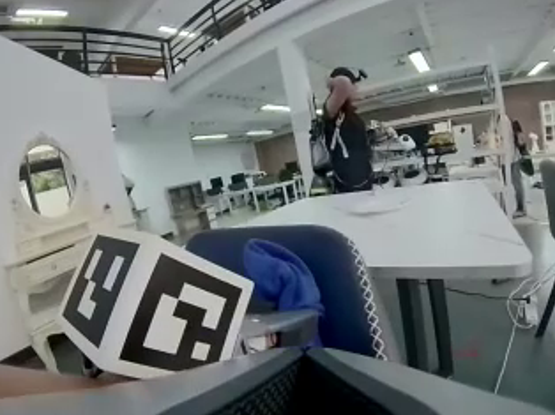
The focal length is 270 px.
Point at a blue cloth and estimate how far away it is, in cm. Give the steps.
Location: (285, 281)
Edges: (245, 250), (323, 311)
Size in the image = √((323 − 245)² + (311 − 250)²) = 99 px
True size ≈ 9.9 cm
Distance from the camera = focal length × true size ÷ size in the image = 270 × 9.9 ÷ 99 = 27.0 cm
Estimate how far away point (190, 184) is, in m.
5.527
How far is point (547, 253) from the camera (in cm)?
158.4
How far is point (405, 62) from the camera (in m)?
3.917
